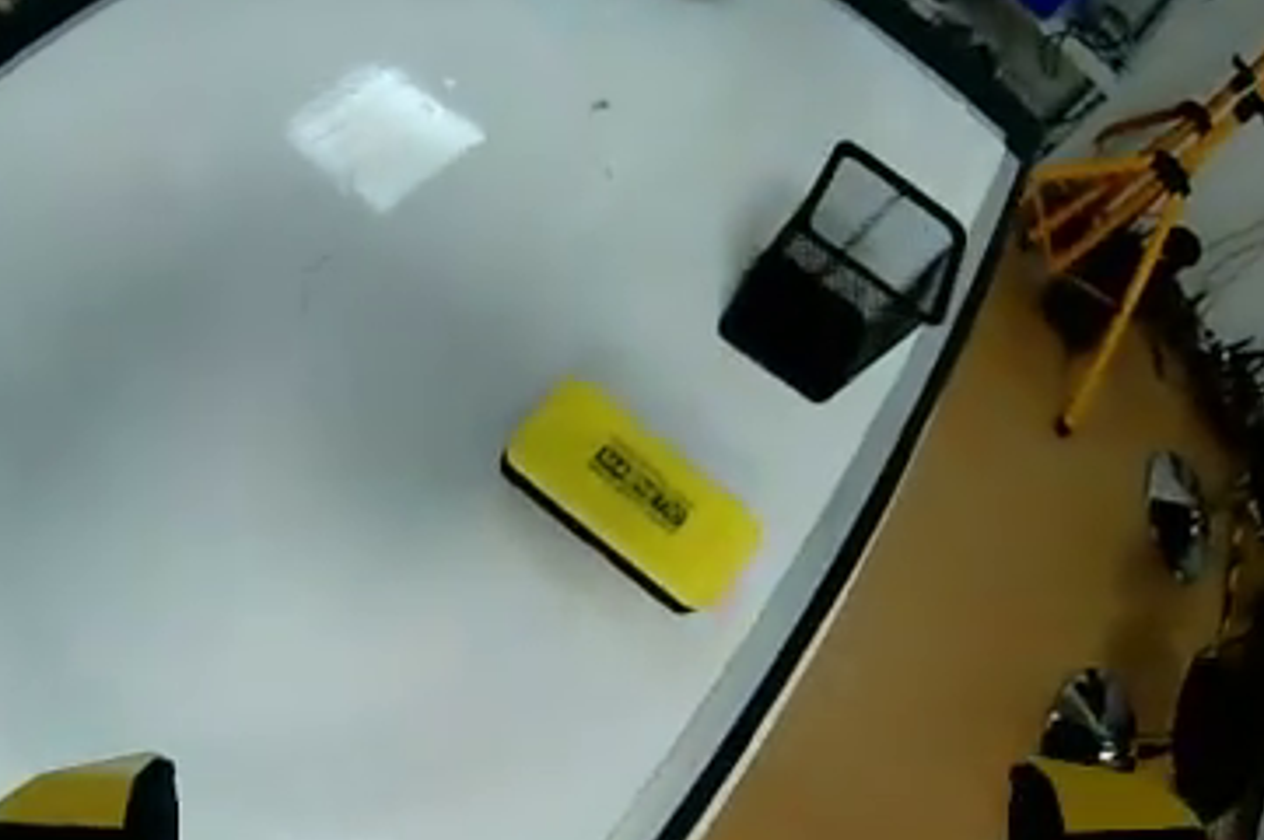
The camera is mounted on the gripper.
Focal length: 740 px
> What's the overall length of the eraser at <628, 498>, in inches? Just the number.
4.4
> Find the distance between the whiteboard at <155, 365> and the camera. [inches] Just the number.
11.7
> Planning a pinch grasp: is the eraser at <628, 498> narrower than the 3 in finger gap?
yes
